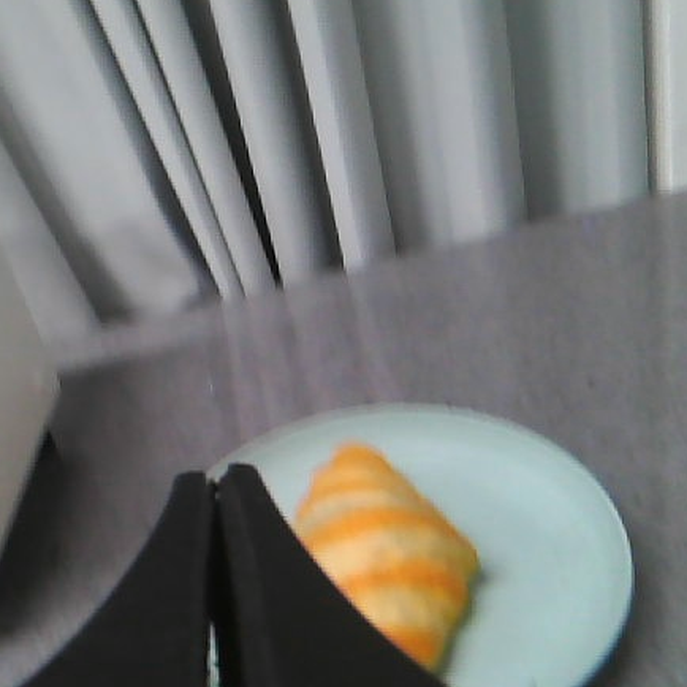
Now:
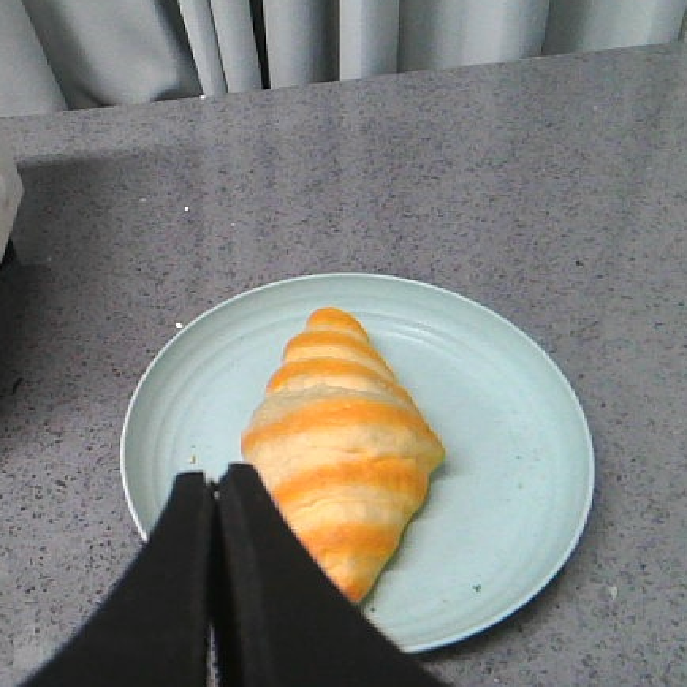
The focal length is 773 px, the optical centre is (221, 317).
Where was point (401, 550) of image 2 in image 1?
[449, 660]
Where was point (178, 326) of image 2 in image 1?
hidden
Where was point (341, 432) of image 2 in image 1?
[366, 541]
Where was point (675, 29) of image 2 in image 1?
[643, 180]
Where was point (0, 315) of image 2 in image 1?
[41, 500]
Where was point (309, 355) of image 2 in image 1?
[332, 479]
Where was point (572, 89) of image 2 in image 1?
[558, 246]
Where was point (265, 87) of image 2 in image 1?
[277, 284]
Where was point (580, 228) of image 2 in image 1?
[586, 353]
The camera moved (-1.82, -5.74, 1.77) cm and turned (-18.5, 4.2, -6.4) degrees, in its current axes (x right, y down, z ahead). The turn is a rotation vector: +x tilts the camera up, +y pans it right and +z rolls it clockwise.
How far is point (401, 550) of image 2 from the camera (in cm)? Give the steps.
Match in image 1: (449, 660)
Lens distortion: small
Without the rotation = (449, 660) rotated by (18.5, -4.2, 6.4) degrees = (349, 405)
Shift in y = 405 − 550 = -145 px
Pixels from centre = 405 − 317 = 88 px
Depth = (focal length × move down − pixels from centre × move ahead) ÷ shift = (773 × (-5.74) − 88 × 1.77) ÷ (-145) = (-4437.02 − 155.76) ÷ (-145) = -4592.78 ÷ (-145) = 31.7 cm
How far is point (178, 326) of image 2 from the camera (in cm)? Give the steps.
Match in image 1: hidden, so can't triangulate
Depth by eye ≈ 43.7 cm
